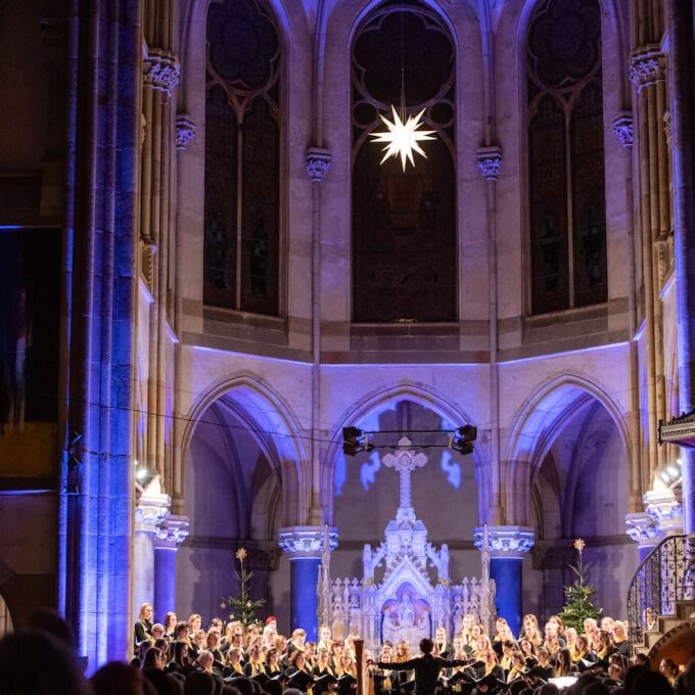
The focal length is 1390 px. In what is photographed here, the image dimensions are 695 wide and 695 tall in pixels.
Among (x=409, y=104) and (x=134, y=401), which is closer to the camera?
(x=134, y=401)

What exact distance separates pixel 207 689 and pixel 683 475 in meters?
13.9

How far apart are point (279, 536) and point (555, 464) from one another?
6345mm

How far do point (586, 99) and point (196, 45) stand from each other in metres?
7.47

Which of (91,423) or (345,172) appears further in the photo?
(345,172)

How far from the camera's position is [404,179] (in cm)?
2762

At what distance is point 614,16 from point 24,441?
48.4 ft

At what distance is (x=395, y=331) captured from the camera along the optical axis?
26938mm

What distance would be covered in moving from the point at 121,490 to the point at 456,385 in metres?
11.2

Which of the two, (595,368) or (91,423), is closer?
(91,423)

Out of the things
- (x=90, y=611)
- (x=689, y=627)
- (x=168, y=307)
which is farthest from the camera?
(x=168, y=307)

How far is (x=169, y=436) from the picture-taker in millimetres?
24219

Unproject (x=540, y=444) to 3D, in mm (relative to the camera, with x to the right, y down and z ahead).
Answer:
(3666, 1838, 26359)

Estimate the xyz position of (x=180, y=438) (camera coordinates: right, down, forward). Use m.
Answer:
(-2.96, 1.62, 24.53)

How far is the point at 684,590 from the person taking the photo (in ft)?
50.2

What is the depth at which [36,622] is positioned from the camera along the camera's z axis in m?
3.48

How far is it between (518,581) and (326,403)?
16.1 ft

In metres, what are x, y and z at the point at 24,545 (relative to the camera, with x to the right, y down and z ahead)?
(-3.77, 2.30, 16.14)

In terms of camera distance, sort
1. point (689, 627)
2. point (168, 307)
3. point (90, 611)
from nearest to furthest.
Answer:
point (689, 627), point (90, 611), point (168, 307)

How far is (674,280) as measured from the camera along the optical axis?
19969 mm

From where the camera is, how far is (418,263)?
2738cm

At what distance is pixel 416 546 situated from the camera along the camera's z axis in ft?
82.9

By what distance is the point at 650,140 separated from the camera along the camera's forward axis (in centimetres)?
2194
